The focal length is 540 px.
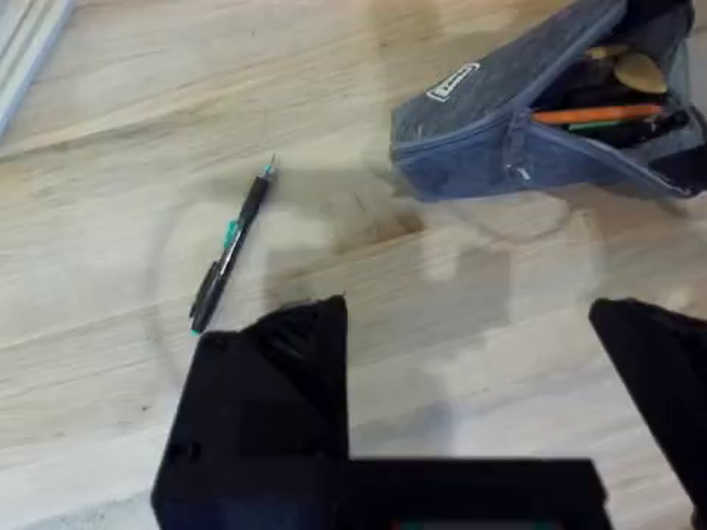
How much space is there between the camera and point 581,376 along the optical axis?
44.2 centimetres

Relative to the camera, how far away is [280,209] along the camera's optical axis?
416 mm

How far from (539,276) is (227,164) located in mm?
263

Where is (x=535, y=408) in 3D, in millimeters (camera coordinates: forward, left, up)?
(440, -149, -118)

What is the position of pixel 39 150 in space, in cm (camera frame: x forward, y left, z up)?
(40.0, 23.5, 8.5)

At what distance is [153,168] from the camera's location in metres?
0.41

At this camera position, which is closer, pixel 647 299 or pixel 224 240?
pixel 224 240

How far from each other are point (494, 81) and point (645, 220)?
18.9cm

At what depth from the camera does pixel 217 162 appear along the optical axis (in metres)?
0.41

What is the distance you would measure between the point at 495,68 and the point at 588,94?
0.265ft

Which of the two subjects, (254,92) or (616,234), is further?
(616,234)

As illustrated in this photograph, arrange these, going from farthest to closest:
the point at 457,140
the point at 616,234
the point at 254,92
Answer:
the point at 616,234 > the point at 254,92 > the point at 457,140

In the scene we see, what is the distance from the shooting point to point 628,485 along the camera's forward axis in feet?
1.48

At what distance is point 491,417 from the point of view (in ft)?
1.44

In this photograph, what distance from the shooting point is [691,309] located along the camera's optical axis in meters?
0.45

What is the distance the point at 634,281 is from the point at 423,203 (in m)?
0.19

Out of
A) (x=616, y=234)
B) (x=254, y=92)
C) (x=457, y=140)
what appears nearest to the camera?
(x=457, y=140)

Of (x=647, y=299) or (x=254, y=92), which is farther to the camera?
(x=647, y=299)

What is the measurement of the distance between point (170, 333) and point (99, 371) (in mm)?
61

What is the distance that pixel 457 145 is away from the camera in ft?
1.14

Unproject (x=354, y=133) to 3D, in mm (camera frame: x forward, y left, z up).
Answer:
(417, -1, 102)

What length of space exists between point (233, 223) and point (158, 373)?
0.13m

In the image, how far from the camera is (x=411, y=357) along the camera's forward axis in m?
0.43
